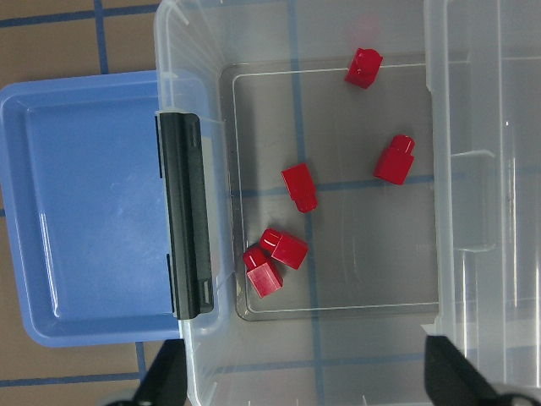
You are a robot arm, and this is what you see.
Depth-wise, along the approach, the red blocks located at (286,249) lies in front of the fingers by 31.0 centimetres.
